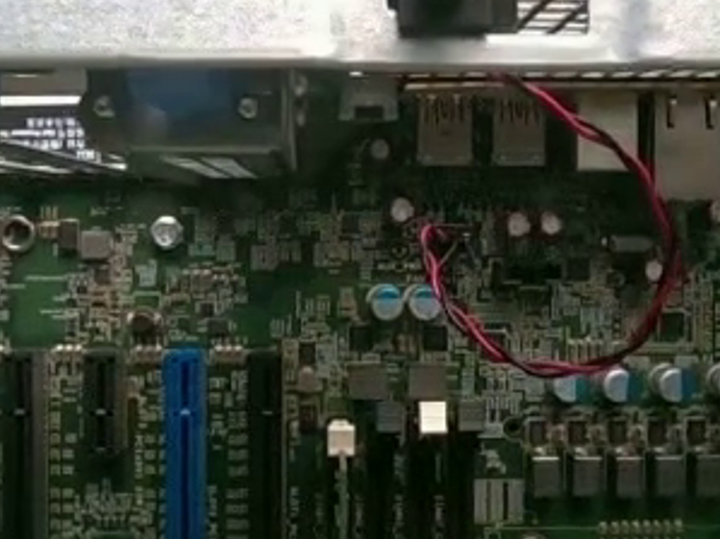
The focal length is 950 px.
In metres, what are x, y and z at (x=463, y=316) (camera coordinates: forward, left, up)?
(0.247, -0.026, -0.012)

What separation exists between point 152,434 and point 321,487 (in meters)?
0.05

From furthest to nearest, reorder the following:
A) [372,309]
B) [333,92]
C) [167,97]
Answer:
1. [372,309]
2. [333,92]
3. [167,97]

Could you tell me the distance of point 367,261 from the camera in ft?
0.81

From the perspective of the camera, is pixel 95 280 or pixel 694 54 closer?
pixel 694 54

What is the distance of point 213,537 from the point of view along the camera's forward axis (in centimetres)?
24.8

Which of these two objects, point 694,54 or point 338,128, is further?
point 338,128

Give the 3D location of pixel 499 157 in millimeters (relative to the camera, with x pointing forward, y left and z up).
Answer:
(231, -34, 27)

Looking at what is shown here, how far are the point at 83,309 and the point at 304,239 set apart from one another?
6.0 centimetres

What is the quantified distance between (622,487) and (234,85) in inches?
6.42

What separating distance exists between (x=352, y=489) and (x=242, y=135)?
13.7 cm

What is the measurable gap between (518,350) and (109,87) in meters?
0.15

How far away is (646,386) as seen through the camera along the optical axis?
25.1 cm

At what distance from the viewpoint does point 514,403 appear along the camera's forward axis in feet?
0.82

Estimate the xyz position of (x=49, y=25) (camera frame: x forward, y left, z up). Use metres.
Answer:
(0.091, 0.031, 0.024)

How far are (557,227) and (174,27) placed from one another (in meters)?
0.16

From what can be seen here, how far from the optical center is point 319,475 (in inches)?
9.79

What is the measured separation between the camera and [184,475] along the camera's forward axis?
23.9 cm

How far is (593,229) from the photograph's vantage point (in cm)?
24.9

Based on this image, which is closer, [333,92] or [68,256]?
[333,92]

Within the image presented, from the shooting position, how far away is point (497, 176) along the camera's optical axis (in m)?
0.25

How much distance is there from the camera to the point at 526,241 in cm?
24.7

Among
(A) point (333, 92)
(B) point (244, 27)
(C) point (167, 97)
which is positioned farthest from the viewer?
(A) point (333, 92)
